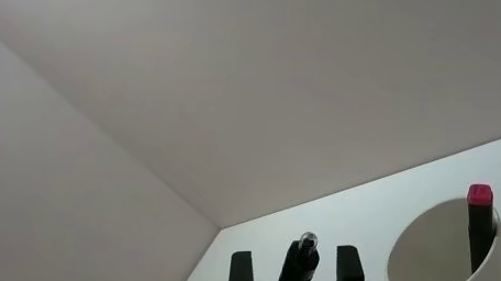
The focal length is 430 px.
How wide is the red-capped dark marker seen at x=477, y=226, for grasping purposes?
1.5 centimetres.
Guess the length of the red-capped dark marker seen at x=477, y=226.
4.8 centimetres.
